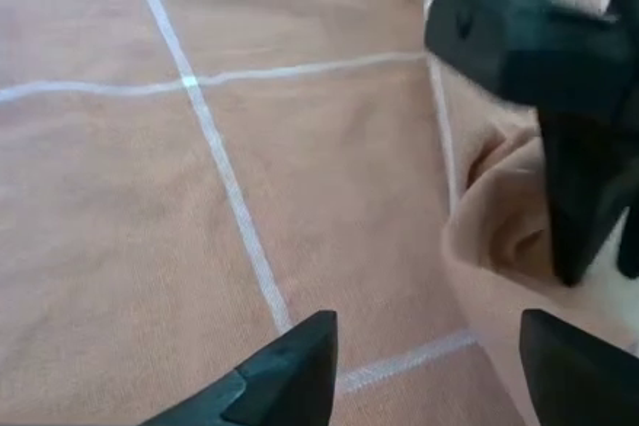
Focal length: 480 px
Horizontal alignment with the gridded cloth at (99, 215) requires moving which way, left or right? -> Left
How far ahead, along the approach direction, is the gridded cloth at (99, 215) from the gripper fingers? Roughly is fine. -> 83 millimetres
